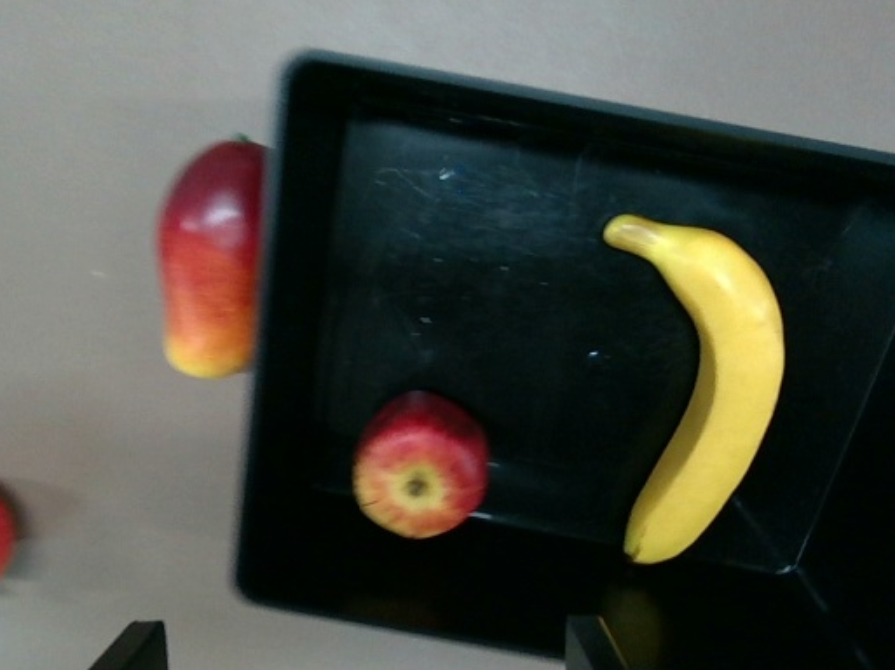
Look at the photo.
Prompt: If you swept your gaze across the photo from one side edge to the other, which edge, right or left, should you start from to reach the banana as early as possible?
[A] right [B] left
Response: A

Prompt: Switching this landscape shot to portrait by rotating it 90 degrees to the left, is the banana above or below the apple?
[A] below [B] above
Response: B

